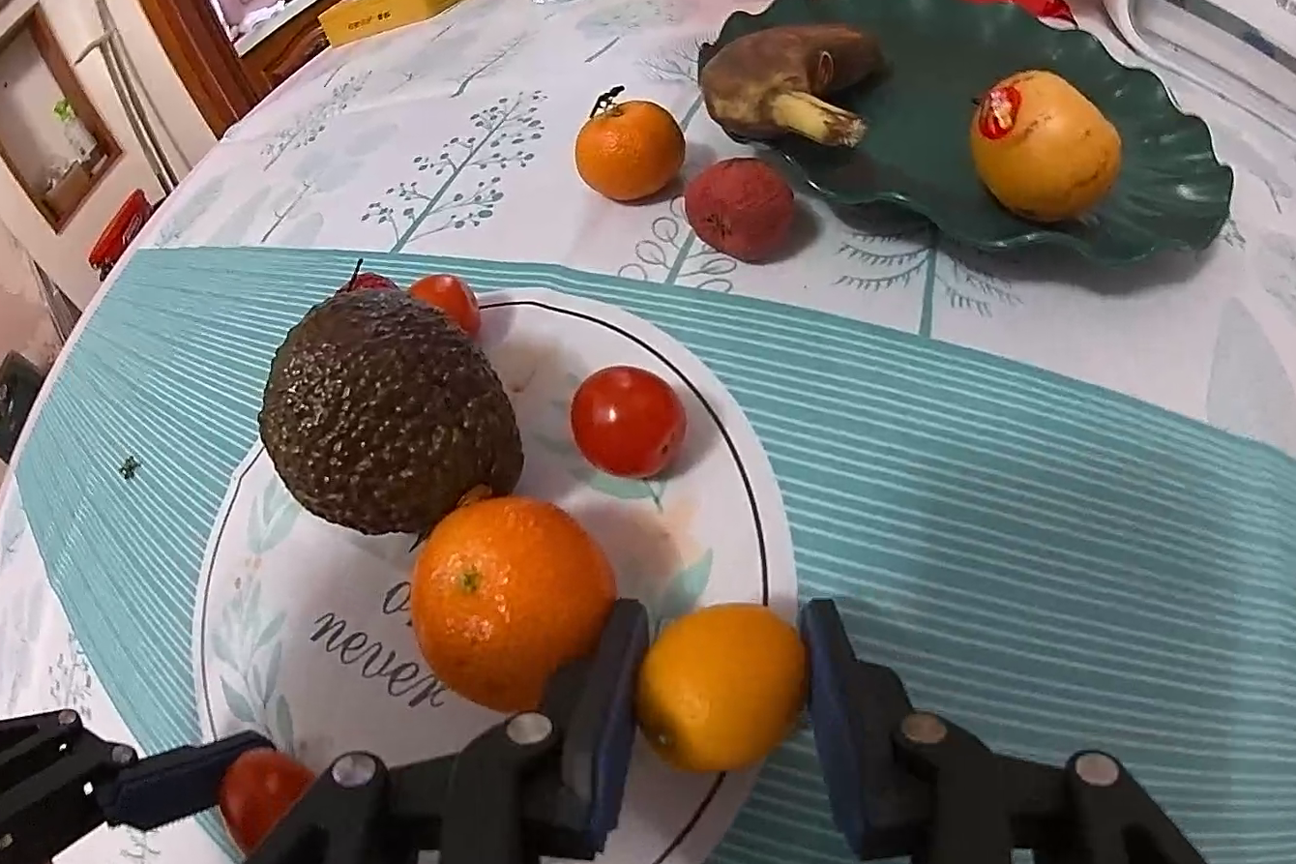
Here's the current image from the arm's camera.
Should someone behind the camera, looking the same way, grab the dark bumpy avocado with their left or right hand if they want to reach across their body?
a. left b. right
b
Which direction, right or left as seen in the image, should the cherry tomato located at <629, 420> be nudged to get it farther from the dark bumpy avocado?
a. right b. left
a
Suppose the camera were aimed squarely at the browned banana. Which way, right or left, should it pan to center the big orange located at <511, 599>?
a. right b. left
b
